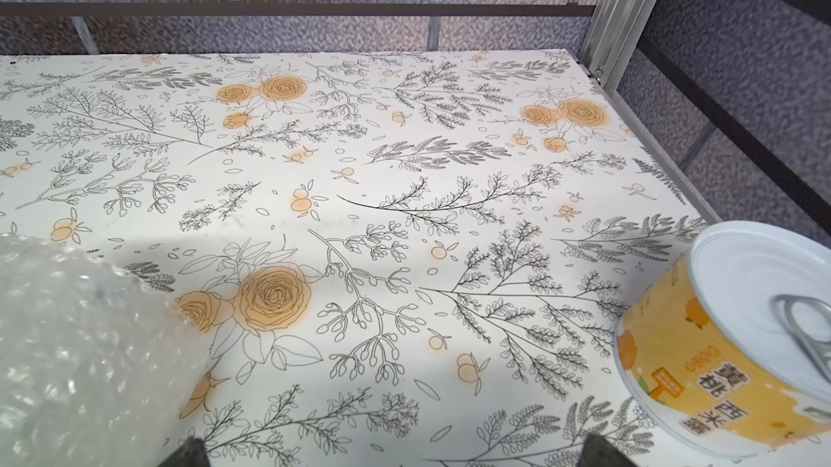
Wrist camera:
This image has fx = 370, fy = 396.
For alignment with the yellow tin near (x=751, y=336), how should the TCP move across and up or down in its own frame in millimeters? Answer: right by 128, up by 2
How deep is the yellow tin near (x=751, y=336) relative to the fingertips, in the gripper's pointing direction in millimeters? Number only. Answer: 44
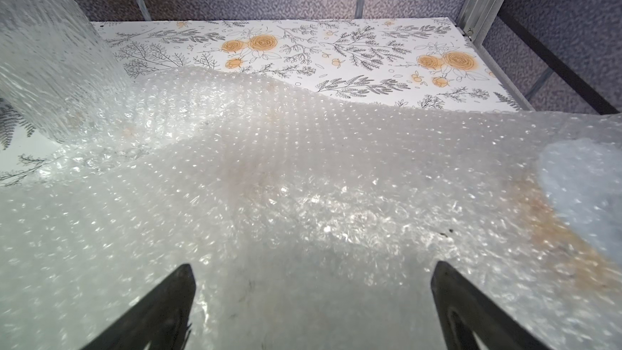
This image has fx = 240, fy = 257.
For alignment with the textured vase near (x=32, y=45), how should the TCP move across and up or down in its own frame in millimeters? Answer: left by 200, up by 67
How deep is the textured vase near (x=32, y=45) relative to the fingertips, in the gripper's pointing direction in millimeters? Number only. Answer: 116
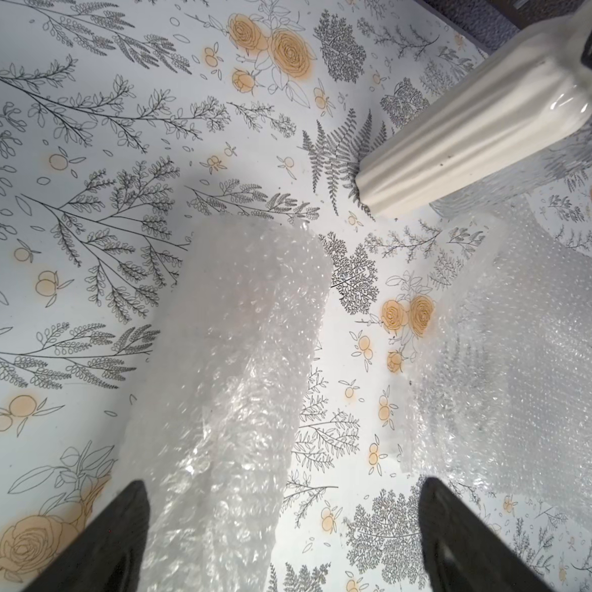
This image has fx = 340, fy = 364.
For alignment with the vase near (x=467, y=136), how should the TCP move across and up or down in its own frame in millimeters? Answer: right by 115, up by 78
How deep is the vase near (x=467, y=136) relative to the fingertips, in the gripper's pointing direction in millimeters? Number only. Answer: 165
